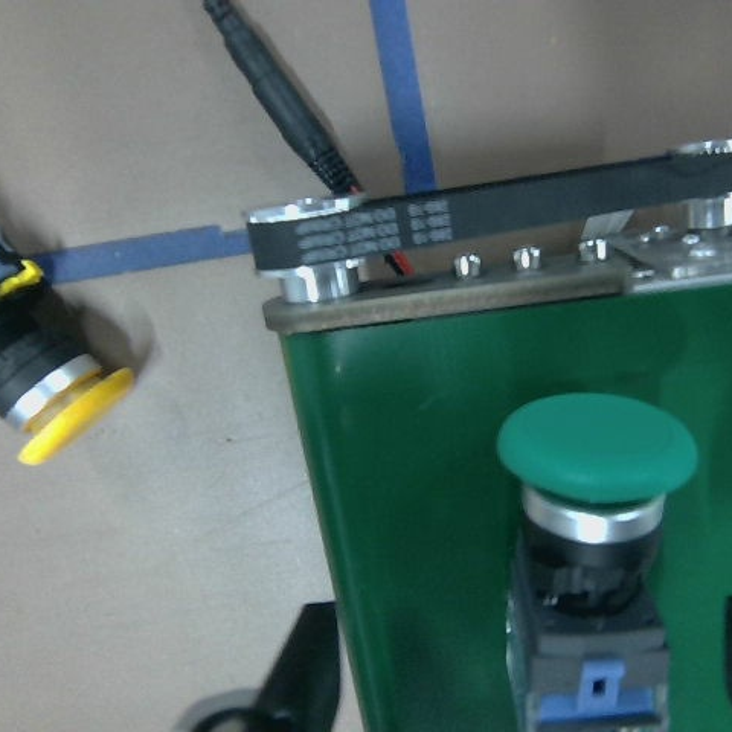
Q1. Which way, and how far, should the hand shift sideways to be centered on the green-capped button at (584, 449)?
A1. Roughly 0.011 meters right for the green-capped button at (584, 449).

